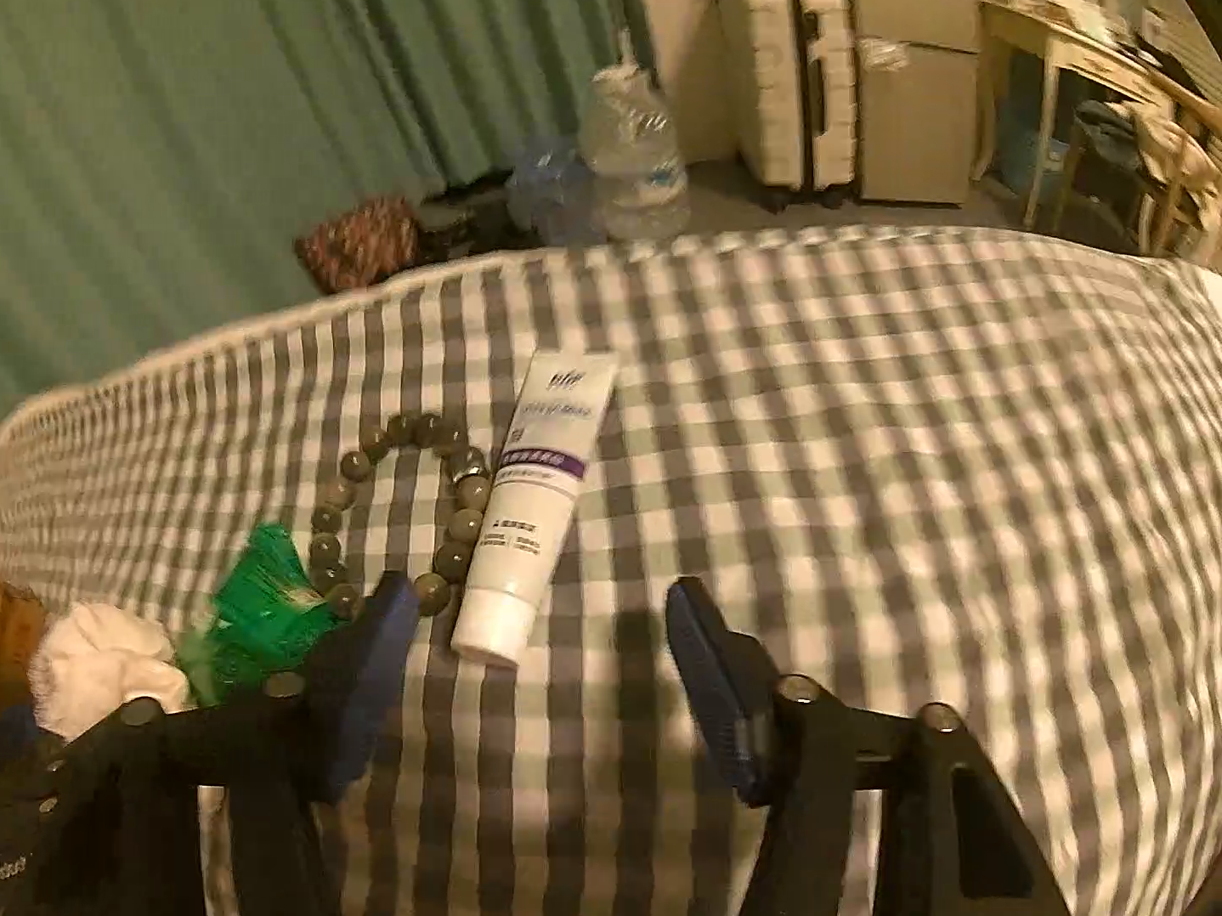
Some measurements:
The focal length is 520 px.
Grasp planning: width of the white tube in metres? Tell me briefly.
0.025 m or so.
Estimate, in the real 3D scene, the distance from the suitcase @ (798, 90) to the white tube @ (534, 506). Answer in metres. Tell me briefly.
Roughly 1.328 m.
Hey, which is nearer the camera, the white tube or the suitcase? Tell me briefly.
It's the white tube.
Along the viewing direction, how far away is the green packet in metres? Tell me briefly.
The green packet sits about 0.141 m away.
